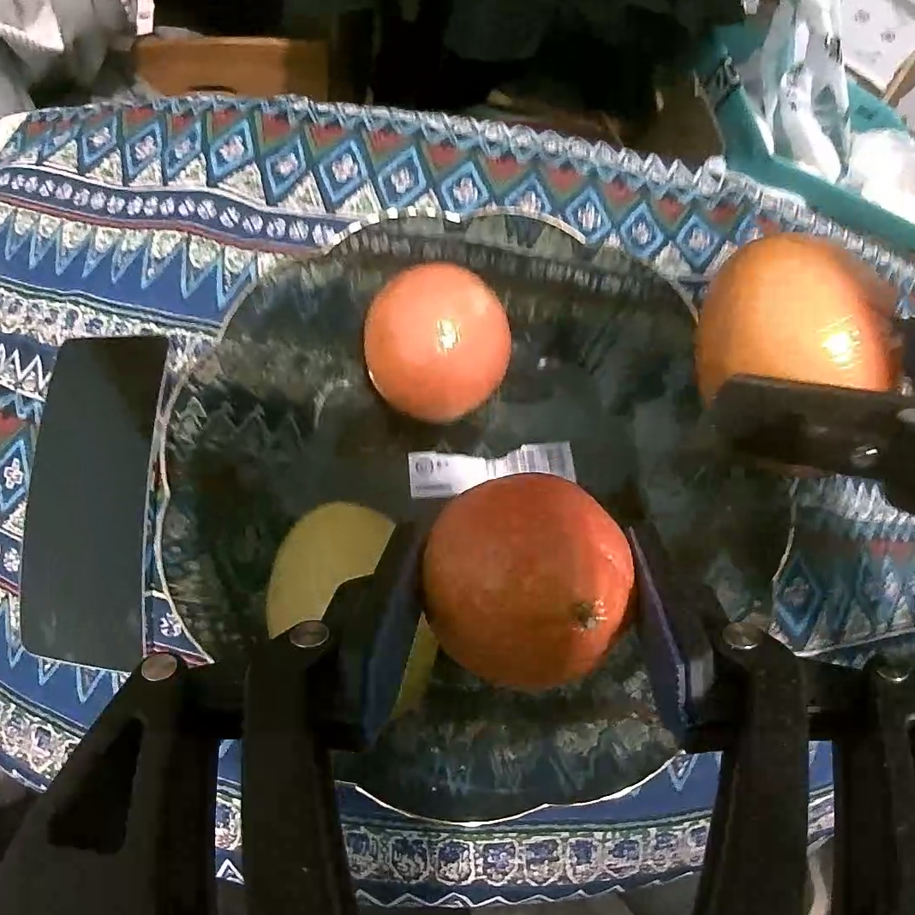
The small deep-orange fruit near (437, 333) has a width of 6cm.
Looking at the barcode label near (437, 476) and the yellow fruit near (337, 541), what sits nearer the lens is the yellow fruit.
